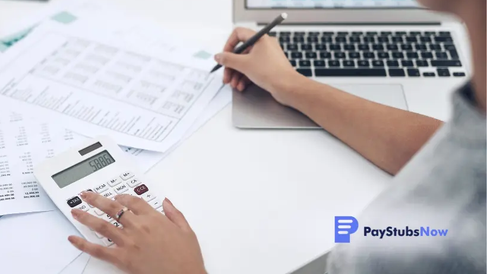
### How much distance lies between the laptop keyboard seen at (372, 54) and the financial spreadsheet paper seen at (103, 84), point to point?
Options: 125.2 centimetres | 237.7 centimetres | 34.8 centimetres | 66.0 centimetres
34.8 centimetres

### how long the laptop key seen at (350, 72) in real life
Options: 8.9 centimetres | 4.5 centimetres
8.9 centimetres

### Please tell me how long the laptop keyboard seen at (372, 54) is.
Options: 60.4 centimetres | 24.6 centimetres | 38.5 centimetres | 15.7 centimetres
24.6 centimetres

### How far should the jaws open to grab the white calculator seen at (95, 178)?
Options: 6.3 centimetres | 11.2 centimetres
11.2 centimetres

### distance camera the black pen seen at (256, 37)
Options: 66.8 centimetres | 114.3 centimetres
114.3 centimetres

